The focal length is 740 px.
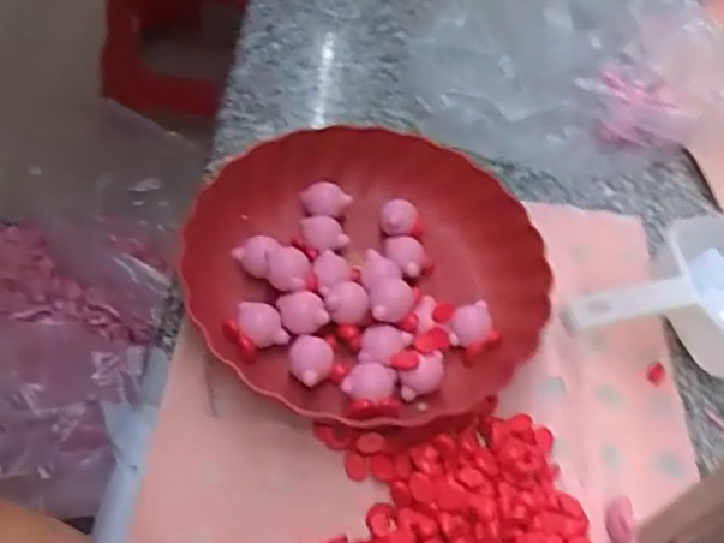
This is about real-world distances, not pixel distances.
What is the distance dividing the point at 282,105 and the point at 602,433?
379 mm

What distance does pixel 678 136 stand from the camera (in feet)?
2.014

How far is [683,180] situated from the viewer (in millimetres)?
645

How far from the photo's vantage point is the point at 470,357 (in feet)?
1.649

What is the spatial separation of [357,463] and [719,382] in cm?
27.4

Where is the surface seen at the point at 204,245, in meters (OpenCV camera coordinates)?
(-0.120, -0.020, 0.567)

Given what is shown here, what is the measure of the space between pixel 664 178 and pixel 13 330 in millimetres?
918

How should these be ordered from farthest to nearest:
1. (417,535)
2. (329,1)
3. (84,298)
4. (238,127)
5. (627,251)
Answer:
(84,298)
(329,1)
(238,127)
(627,251)
(417,535)

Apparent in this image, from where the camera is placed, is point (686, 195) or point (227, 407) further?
point (686, 195)

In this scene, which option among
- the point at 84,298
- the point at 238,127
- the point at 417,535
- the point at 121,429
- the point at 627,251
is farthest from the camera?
the point at 84,298

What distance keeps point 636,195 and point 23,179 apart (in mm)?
1069

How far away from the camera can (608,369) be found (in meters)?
0.526

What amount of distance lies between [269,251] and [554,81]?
32.7 centimetres

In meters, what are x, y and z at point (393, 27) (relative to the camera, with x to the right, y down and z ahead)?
(0.030, -0.237, 0.719)

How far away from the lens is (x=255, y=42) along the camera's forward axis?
69.7cm

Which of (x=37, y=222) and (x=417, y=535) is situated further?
(x=37, y=222)

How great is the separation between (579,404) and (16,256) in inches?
39.51

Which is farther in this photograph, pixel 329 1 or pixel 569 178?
pixel 329 1

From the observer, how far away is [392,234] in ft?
1.791

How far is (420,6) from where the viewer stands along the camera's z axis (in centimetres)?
76.8

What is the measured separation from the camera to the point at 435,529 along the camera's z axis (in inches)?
16.45

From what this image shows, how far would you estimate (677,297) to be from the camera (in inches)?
19.38

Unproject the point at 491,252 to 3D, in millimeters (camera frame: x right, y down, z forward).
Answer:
(97, -14, 555)
